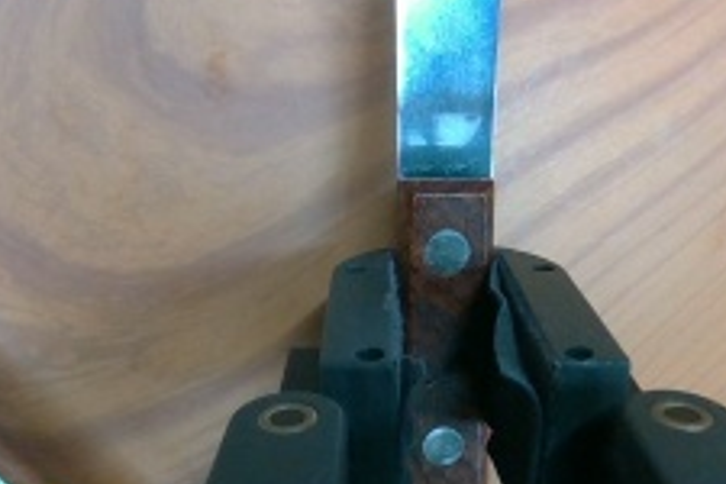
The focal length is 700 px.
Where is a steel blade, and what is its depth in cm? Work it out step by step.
Location: (446, 62)
Edge pixels: (398, 66), (495, 66)
Apparent span = 495 − 398 = 97 px
Actual span ≈ 1.3 cm
Distance = focal length × actual span / apparent span = 700 × 1.3 / 97 = 9.4 cm
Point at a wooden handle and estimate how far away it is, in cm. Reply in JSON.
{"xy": [443, 437], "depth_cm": 9.7}
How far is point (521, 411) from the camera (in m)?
0.08
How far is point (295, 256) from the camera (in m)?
0.11
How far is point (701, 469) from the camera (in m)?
0.07
